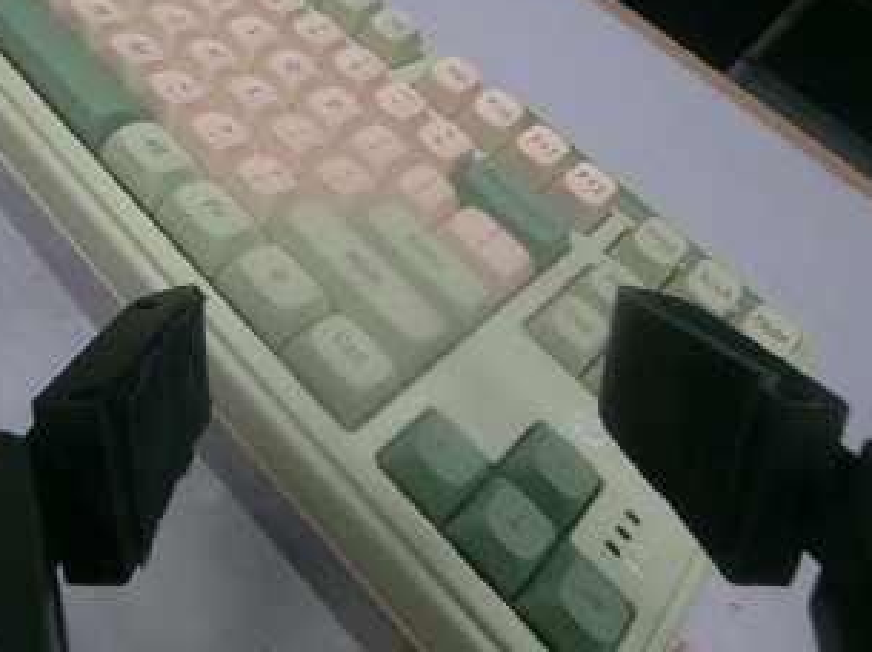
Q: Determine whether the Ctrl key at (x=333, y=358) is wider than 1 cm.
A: yes
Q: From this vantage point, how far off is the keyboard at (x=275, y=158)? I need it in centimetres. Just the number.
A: 16.8
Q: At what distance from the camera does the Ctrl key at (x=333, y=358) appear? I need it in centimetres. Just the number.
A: 13.2
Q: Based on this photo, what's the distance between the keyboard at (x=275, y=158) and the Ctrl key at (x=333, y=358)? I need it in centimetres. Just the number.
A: 6.5
